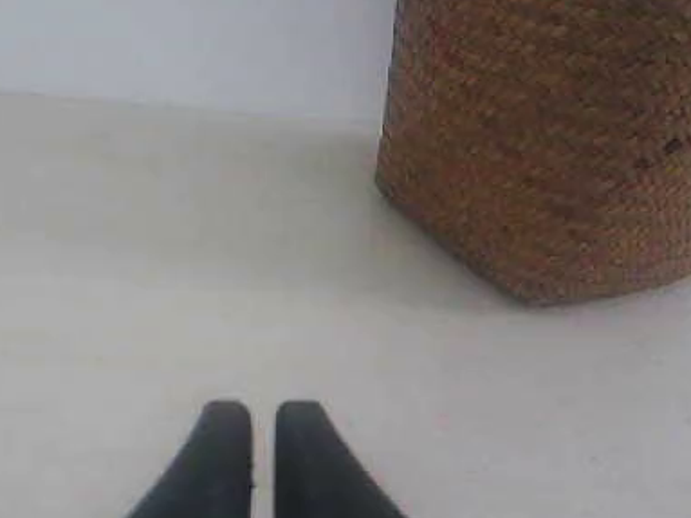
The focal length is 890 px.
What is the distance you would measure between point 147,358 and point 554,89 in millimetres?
235

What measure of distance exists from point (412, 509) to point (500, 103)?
0.213 m

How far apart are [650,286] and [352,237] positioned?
17.1 cm

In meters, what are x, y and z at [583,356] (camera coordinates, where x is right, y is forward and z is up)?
(0.121, 0.468, -0.050)

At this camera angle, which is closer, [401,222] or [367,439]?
[367,439]

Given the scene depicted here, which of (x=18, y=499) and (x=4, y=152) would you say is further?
(x=4, y=152)

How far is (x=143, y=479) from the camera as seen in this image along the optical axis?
350 millimetres

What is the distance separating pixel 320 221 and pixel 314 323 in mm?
107

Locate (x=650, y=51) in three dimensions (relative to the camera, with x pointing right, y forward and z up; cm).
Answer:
(13.8, 42.1, 9.5)

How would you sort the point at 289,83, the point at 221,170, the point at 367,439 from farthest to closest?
the point at 289,83 > the point at 221,170 > the point at 367,439

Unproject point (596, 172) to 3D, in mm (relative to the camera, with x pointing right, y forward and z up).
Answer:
(125, 460, 44)

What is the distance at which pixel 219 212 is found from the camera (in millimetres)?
538

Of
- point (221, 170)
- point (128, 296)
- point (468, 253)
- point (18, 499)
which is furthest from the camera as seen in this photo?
point (221, 170)

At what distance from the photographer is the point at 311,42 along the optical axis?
0.646m

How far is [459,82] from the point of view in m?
0.475

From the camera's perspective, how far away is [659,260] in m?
0.514

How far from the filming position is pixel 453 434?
402 mm

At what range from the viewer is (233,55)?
0.644 meters

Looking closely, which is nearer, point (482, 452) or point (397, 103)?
point (482, 452)

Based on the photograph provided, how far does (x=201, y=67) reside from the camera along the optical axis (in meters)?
0.646

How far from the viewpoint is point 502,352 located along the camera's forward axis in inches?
18.07

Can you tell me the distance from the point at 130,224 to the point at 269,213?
8.6cm

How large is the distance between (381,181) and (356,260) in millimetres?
83
